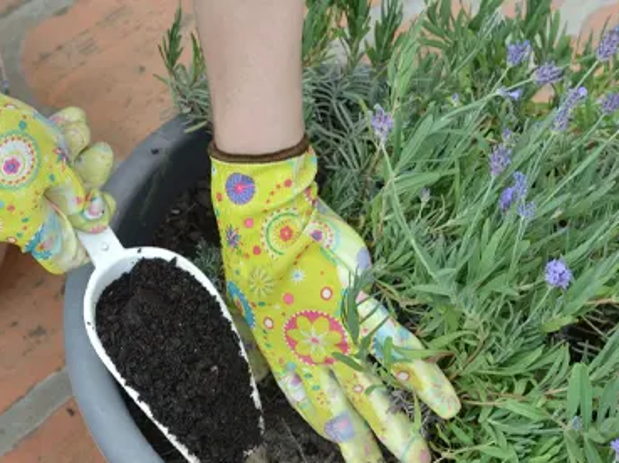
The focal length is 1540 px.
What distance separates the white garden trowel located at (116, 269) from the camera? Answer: I'd estimate 94.6cm.
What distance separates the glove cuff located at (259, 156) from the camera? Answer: I'd estimate 88.3cm.
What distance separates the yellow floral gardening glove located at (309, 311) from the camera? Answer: I'd estimate 91.7cm.
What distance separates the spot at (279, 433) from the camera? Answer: I'd estimate 99.1cm.
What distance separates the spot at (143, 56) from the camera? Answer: I'd estimate 132.8cm.
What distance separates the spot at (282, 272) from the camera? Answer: I'd estimate 91.6cm.
